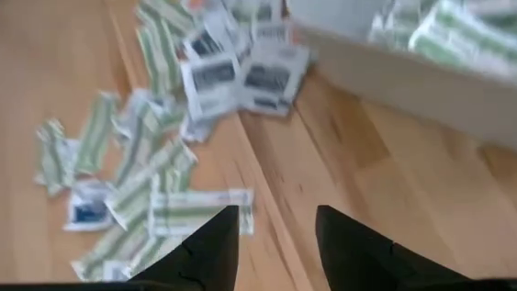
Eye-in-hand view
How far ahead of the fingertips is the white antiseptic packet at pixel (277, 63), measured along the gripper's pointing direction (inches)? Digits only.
6.2
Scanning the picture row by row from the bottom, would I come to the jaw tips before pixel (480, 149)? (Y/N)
Y.
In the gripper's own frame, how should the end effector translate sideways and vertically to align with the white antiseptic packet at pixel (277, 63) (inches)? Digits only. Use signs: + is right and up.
(0.4, 1.9)
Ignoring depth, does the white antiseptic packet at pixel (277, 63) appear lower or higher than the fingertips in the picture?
Higher.
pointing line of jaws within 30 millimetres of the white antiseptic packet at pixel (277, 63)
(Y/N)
N.
